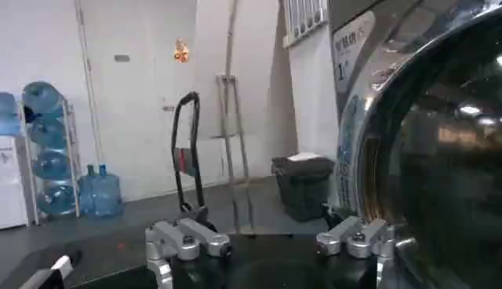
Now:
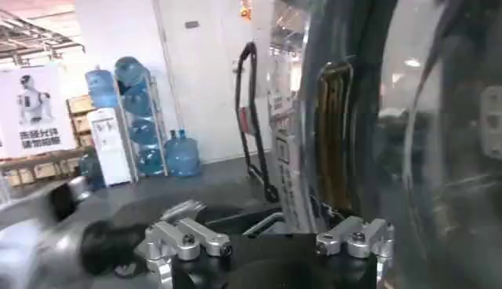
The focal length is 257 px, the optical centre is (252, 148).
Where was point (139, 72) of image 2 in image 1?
[55, 99]
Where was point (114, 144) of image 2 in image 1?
[10, 179]
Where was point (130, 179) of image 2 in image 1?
[27, 221]
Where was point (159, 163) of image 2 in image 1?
[70, 202]
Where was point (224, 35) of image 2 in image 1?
[156, 73]
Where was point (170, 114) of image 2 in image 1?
[88, 147]
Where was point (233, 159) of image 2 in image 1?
[160, 197]
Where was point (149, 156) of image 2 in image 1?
[57, 194]
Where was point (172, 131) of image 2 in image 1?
[89, 166]
